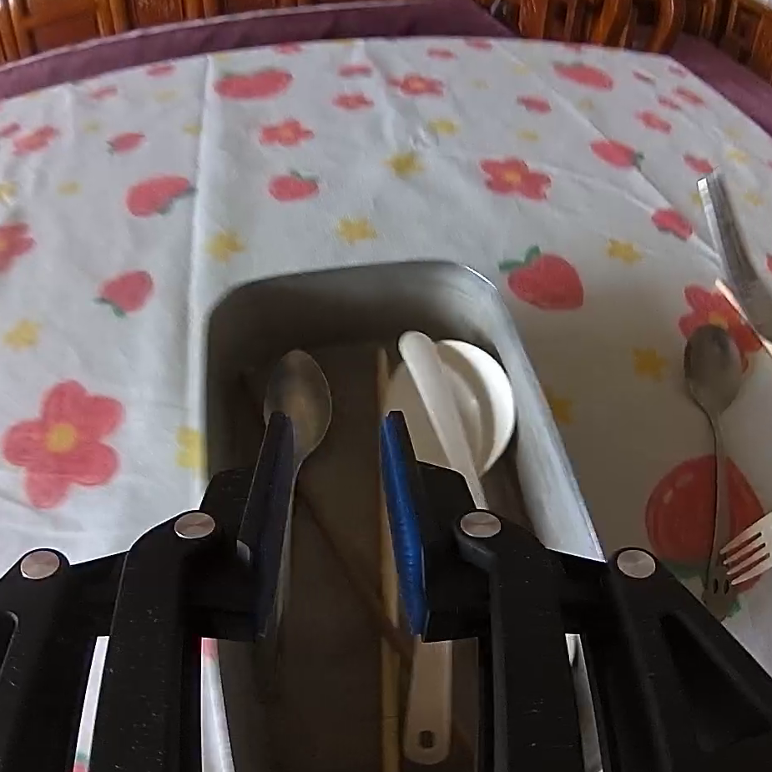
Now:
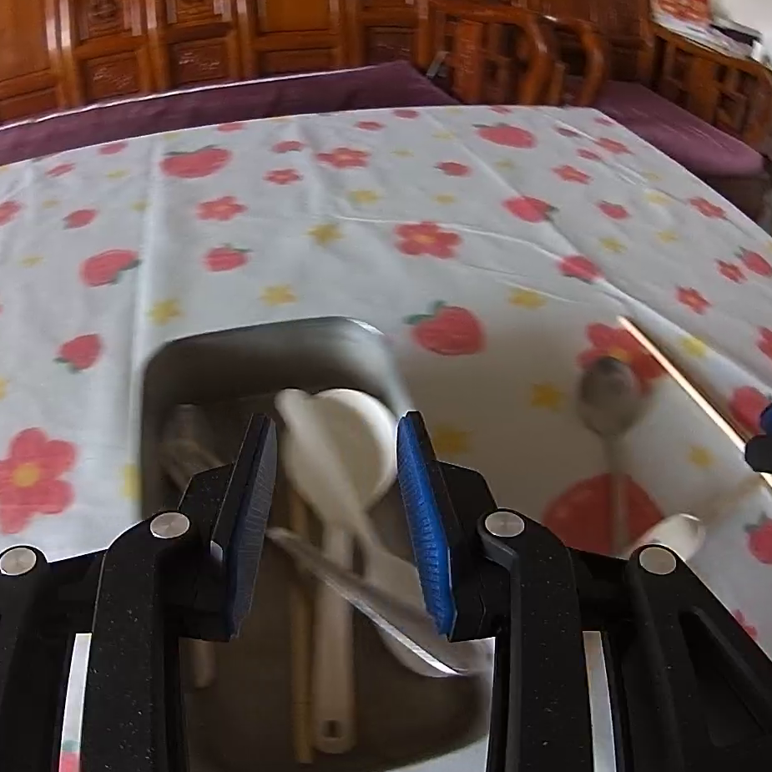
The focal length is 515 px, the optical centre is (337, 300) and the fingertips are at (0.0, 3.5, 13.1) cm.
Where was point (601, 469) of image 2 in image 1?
[706, 450]
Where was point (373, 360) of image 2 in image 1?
[480, 311]
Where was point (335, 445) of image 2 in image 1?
[452, 400]
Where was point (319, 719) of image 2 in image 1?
[410, 731]
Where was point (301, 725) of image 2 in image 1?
[390, 742]
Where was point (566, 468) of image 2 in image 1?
[671, 447]
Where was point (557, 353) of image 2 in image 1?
[658, 315]
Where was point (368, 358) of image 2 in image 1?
[474, 308]
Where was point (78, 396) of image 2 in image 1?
[123, 343]
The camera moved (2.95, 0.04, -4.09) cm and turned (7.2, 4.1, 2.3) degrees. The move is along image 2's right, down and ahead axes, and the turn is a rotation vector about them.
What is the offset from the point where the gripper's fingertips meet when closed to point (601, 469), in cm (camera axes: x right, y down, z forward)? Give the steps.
Match in image 1: (706, 450)
Lens distortion: too large to triangulate
Estimated depth ≈ 25.1 cm
Right of the camera ≈ 14.9 cm
Down from the camera ≈ 9.5 cm
Offset = (right, down, depth) − fingertips = (14.9, 9.5, 25.1) − (0.0, 3.5, 13.1) = (14.9, 6.0, 12.0) cm
Between the fingers? no
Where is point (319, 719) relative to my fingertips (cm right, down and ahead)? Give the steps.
Match in image 1: (410, 731)
Lens distortion: too large to triangulate
Estimated depth ≈ 15.0 cm
Right of the camera ≈ -0.7 cm
Down from the camera ≈ 16.2 cm
Offset = (right, down, depth) − fingertips = (-0.7, 16.2, 15.0) − (0.0, 3.5, 13.1) = (-0.7, 12.7, 1.9) cm
Between the fingers? no
